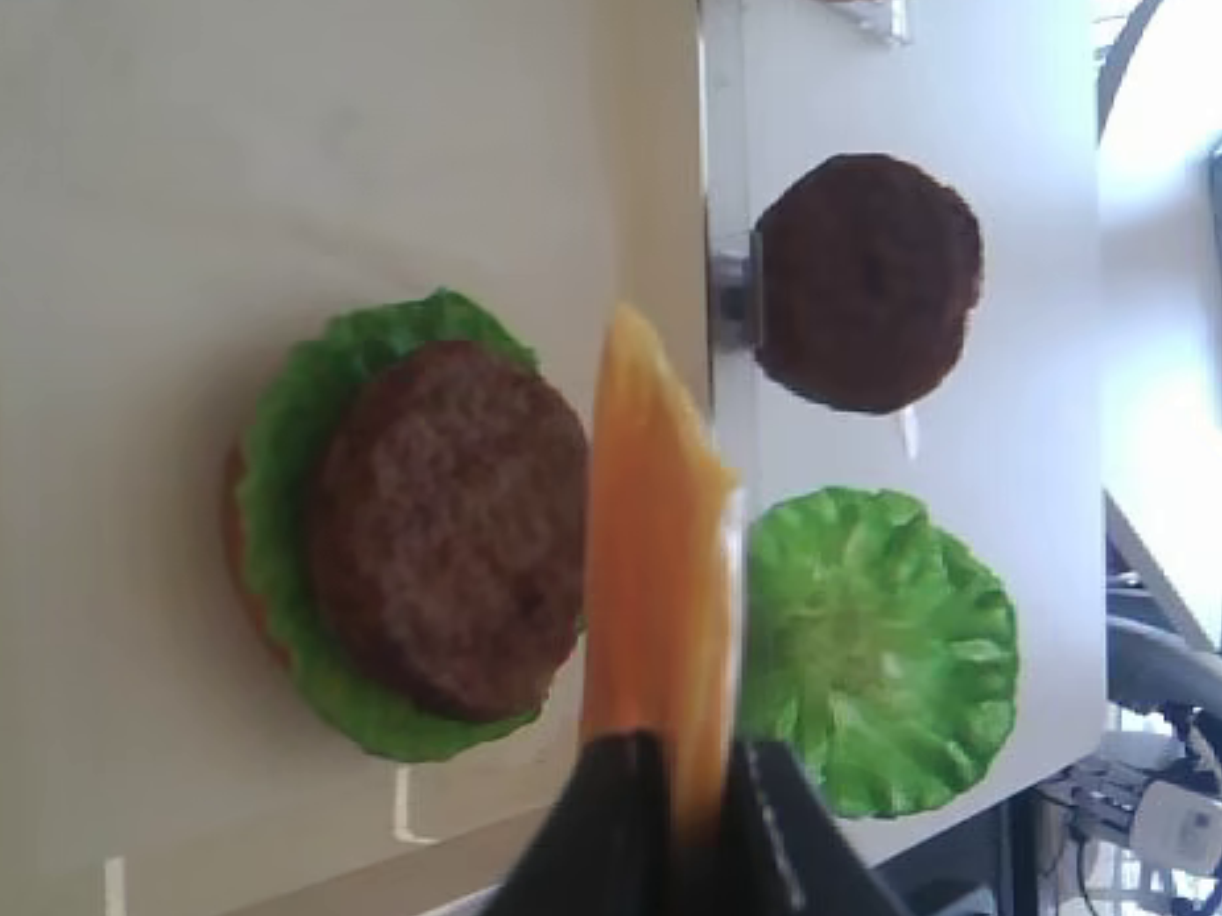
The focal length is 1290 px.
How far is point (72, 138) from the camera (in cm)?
28.4
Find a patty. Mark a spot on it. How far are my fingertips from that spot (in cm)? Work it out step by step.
Where the fingertips would meet: at (693, 793), depth ≈ 12.1 cm
Patty: at (447, 505), depth ≈ 30.6 cm
Ahead = object depth − fingertip depth = 30.6 − 12.1 = 18.5 cm
Right of the fingertips ≈ -5.7 cm
Down from the fingertips ≈ -2.6 cm
Straight-line distance = √(ahead² + right² + down²) = √(18.5² + (-5.7)² + (-2.6)²) = 19.5 cm
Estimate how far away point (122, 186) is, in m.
0.29
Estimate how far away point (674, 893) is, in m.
0.10
